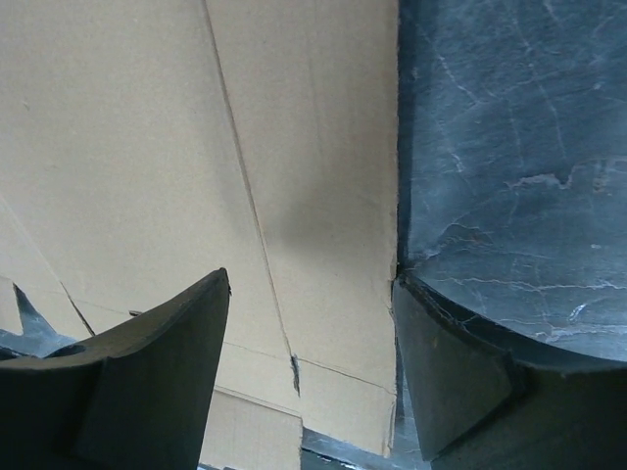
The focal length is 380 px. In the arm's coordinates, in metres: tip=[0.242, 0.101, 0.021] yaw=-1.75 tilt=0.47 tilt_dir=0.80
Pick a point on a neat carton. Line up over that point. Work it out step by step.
Neat carton: at (186, 137)
Spot straight below the gripper: (321, 258)
Error right in the picture ≈ -0.057 m
Error up in the picture ≈ 0.045 m
Picture right, in the arm's axes = (cos(yaw), sin(yaw)) = (cos(-1.75), sin(-1.75)) = (-0.178, -0.984)
Picture up, in the arm's axes = (-sin(yaw), cos(yaw)) = (0.984, -0.178)
Move = error right × picture right + error up × picture up = -0.057 × (-0.178, -0.984) + 0.045 × (0.984, -0.178) = (0.054, 0.048) m
Target = tip + move = (0.242, 0.101) + (0.054, 0.048) = (0.296, 0.149) m
Distance to move = √(0.054² + 0.048²) = 0.072 m
Lined up already (within 0.02 m)? 0.072 ≥ 0.02, so no
